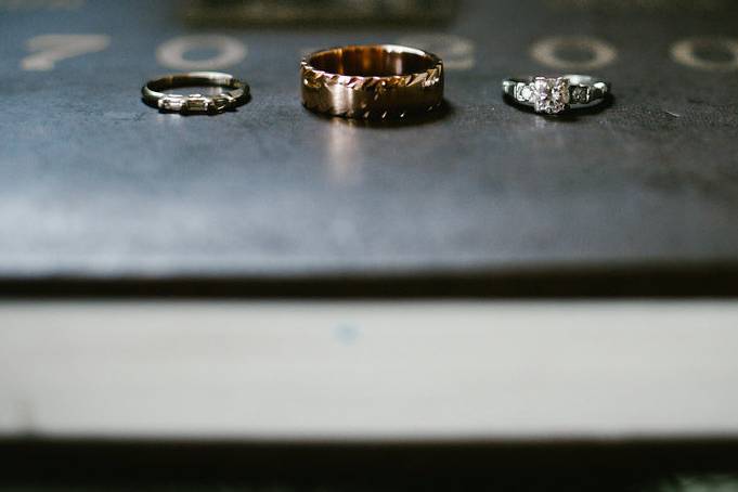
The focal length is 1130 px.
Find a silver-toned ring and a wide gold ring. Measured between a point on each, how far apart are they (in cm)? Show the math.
Silver-toned ring: at (556, 92), depth ~ 19.0 cm
Wide gold ring: at (372, 81), depth ~ 18.4 cm
Difference across the image ~ 3.1 cm
Depth difference = 19.0 - 18.4 = 0.6 cm
Distance = sqrt(difference across the image**2 + depth difference**2) = sqrt(3.1**2 + 0.6**2) = 3.2 cm
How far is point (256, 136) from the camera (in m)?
0.18
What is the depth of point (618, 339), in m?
0.15
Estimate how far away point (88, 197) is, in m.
0.16
